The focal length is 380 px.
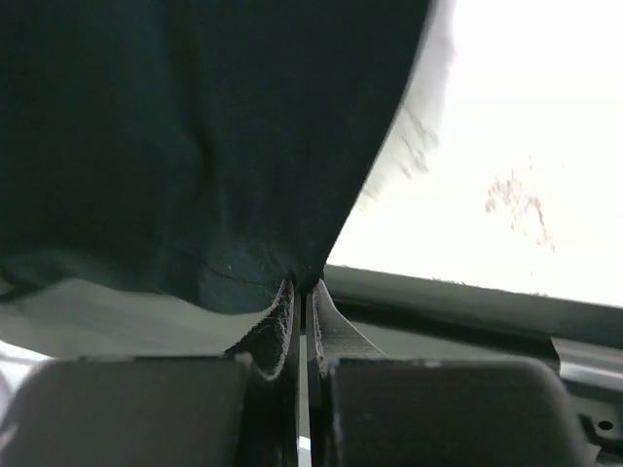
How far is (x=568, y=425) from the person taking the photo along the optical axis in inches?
1.19

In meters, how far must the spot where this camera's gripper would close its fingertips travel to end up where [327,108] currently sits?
0.090

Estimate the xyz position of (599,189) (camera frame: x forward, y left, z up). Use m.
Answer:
(0.167, -0.128, 0.020)

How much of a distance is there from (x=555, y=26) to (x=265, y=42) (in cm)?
12.3

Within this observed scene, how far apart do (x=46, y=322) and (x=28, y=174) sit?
0.167 m

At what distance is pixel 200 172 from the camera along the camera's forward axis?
225mm

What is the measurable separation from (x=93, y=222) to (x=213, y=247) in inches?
3.65

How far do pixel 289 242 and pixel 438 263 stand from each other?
3.29 inches

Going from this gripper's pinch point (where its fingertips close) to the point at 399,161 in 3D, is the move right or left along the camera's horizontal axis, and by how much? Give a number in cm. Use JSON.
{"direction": "right", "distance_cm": 4.7}

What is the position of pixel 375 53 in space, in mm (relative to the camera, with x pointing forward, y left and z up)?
(170, -30, 82)

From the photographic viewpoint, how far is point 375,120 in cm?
18.5

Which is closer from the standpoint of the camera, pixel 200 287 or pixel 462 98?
pixel 462 98

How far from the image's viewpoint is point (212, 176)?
0.222 meters

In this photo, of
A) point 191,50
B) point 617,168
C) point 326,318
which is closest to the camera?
point 326,318

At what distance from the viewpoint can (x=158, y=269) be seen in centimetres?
26.6

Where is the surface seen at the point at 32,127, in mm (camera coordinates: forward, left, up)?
(252, 185, 71)

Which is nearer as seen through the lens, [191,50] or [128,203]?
[191,50]

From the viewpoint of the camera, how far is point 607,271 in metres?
0.178

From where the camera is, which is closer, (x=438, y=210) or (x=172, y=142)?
(x=438, y=210)

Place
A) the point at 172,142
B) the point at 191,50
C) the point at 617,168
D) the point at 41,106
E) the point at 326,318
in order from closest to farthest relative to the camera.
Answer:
the point at 326,318 → the point at 617,168 → the point at 191,50 → the point at 172,142 → the point at 41,106

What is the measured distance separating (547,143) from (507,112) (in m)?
0.022

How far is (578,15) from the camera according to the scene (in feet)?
0.483

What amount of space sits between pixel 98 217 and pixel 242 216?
0.113 metres

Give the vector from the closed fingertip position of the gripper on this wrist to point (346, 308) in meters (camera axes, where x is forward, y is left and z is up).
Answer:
(0.093, -0.025, -0.026)

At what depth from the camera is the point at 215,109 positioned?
202 mm

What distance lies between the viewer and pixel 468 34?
16.2 centimetres

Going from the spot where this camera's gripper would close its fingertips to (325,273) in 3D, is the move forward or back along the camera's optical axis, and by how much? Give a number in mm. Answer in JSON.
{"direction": "forward", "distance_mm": 87}
